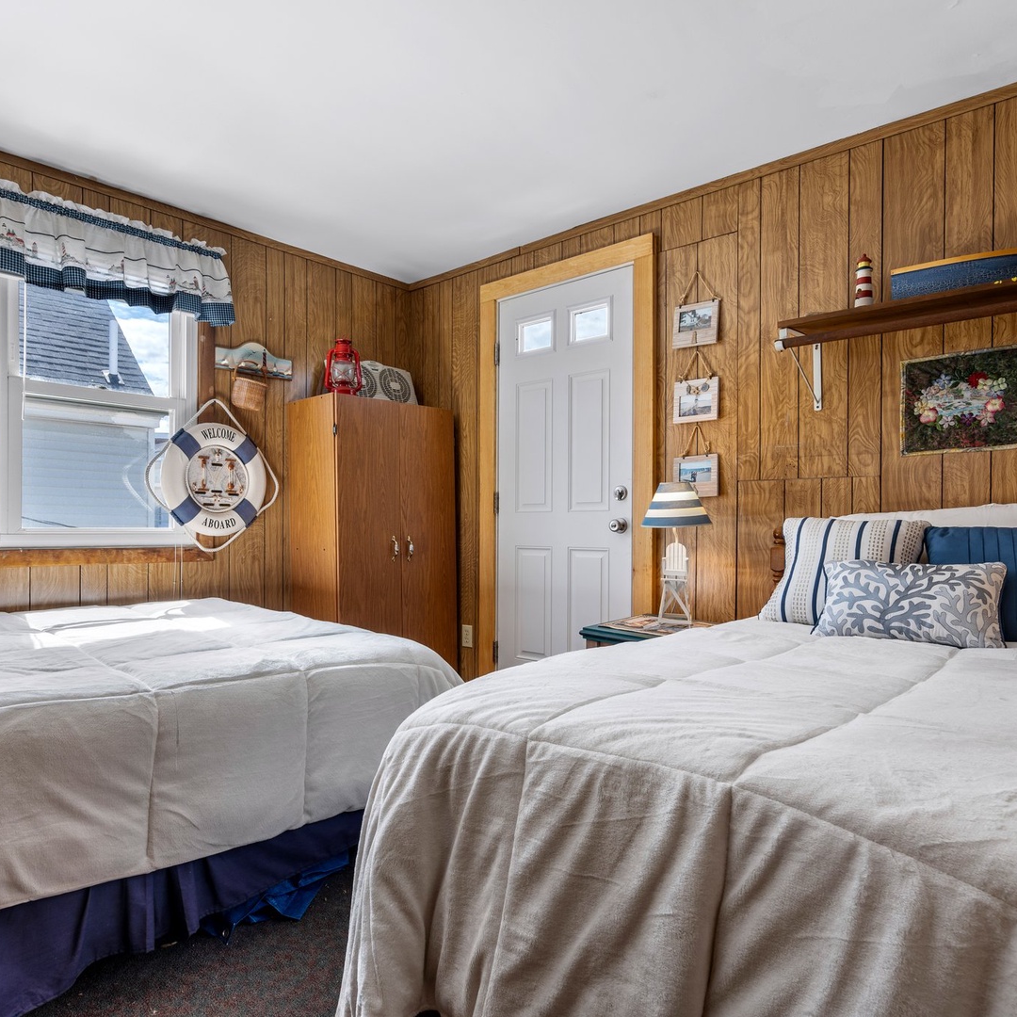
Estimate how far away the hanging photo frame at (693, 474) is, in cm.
312.5
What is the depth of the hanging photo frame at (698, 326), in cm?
316.0
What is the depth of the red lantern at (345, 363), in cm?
368.6
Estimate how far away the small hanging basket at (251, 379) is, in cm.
352.9
